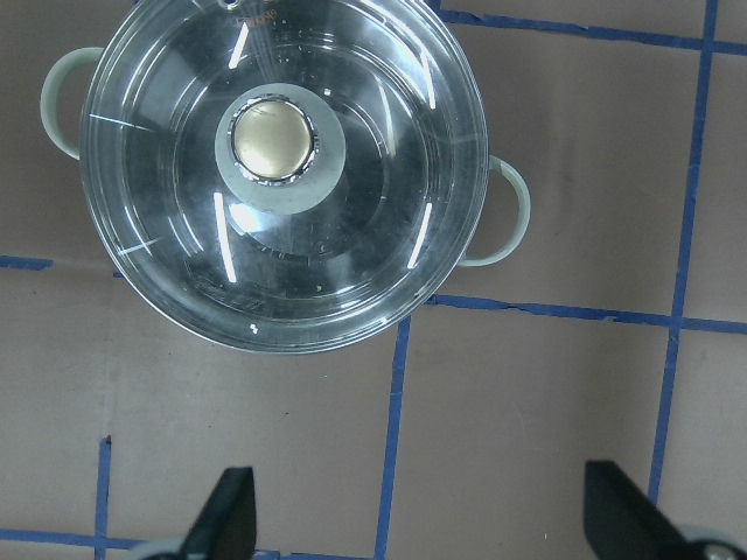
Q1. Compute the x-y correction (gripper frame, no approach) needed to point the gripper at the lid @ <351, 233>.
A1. 3.1cm left, 6.4cm up

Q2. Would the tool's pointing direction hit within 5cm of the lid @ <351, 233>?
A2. No

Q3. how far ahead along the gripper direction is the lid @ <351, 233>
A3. 26.0cm

